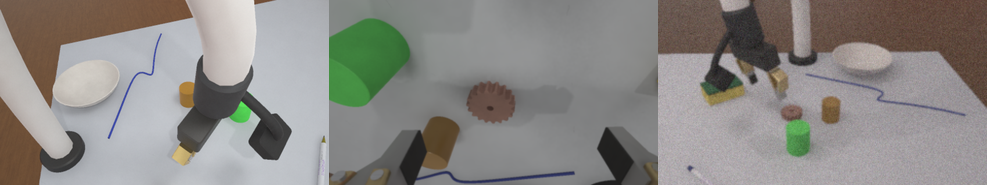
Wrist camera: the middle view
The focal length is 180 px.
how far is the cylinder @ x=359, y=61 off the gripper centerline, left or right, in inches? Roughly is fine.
4 to the left
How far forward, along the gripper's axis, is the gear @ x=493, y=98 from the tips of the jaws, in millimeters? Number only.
68
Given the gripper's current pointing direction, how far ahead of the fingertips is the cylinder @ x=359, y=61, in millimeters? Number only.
37
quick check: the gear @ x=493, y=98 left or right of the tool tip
left
